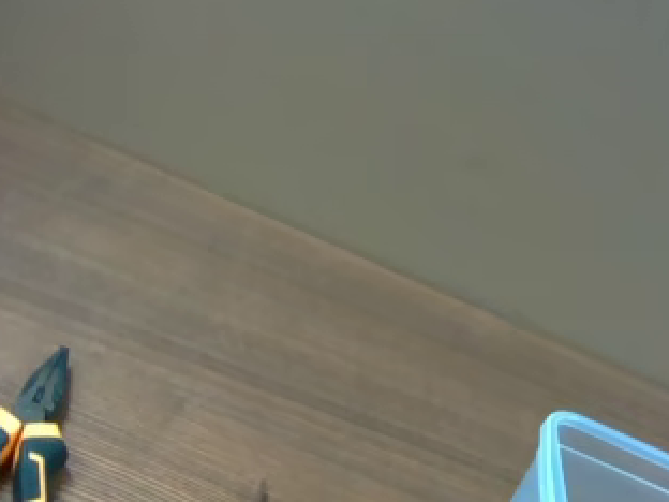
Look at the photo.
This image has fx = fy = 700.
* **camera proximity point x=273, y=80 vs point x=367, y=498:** Point x=367, y=498.
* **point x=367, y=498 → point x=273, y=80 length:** 373 mm.
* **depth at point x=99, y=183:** 569 mm.
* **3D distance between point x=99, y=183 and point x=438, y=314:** 298 mm.
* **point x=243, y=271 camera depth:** 530 mm.
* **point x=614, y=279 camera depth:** 611 mm.
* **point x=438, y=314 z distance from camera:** 588 mm.
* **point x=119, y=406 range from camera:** 351 mm.
